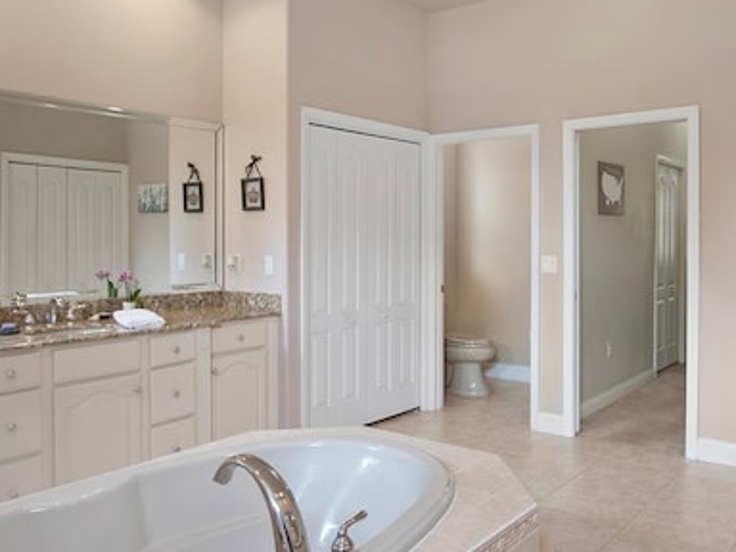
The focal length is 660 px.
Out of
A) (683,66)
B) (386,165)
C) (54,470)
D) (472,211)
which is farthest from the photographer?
(472,211)

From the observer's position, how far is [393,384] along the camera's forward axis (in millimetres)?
4607

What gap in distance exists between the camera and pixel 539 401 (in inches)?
167

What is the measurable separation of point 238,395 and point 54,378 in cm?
96

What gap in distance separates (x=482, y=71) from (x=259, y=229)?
1.84 m

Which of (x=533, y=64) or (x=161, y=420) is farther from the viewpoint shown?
(x=533, y=64)

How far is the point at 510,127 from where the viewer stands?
4.23 metres

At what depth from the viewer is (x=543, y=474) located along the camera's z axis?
3459 mm

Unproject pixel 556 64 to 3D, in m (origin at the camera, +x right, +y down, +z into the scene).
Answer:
(1.20, -1.35, 4.01)

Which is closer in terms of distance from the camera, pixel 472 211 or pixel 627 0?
pixel 627 0

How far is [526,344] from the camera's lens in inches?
228

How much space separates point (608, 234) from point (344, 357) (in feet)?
7.26

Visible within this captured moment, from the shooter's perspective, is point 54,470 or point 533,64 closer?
point 54,470

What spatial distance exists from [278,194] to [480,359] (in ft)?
7.38

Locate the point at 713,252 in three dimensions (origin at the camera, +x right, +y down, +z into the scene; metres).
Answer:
(1.92, -0.13, 3.46)

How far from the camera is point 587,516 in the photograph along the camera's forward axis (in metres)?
2.93

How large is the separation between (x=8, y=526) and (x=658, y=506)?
8.40 ft

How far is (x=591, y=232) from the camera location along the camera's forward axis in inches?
180

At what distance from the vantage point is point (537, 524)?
71.8 inches

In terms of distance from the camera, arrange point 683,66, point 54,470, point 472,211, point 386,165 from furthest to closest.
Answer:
1. point 472,211
2. point 386,165
3. point 683,66
4. point 54,470

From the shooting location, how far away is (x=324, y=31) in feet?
12.9

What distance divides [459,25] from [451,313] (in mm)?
2681

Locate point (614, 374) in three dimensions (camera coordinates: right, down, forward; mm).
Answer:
(1908, 763, 4964)
